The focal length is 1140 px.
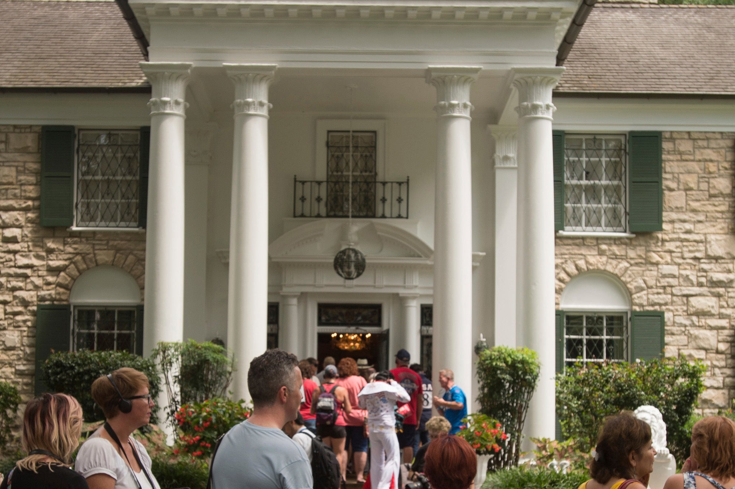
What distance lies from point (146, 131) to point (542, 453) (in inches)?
379

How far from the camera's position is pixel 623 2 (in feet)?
79.7

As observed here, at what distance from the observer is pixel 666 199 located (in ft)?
65.2

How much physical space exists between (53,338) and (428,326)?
251 inches

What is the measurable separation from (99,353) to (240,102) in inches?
166

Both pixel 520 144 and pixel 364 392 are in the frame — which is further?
pixel 520 144

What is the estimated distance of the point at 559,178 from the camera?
65.5ft

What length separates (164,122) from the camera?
1717 cm

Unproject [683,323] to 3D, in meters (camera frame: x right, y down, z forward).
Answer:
(5.39, 1.36, 19.53)

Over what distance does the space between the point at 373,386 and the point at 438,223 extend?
3.92 meters

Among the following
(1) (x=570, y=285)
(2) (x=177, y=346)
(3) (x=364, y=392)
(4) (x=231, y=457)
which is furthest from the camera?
(1) (x=570, y=285)

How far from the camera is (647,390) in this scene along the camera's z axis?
618 inches

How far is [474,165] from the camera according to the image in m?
20.1

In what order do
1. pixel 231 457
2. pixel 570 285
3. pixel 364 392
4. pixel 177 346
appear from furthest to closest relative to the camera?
pixel 570 285 → pixel 177 346 → pixel 364 392 → pixel 231 457

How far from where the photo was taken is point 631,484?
15.4ft

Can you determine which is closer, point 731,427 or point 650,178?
point 731,427

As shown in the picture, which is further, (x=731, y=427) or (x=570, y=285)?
(x=570, y=285)

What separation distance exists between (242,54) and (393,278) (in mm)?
4533

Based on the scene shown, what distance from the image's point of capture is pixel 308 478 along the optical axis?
438 centimetres

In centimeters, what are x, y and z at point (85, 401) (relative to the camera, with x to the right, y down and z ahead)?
(-409, 229, 1645)

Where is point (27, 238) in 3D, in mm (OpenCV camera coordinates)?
(-5840, -80, 19756)

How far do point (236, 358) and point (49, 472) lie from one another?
39.3ft

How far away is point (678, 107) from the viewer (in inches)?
790
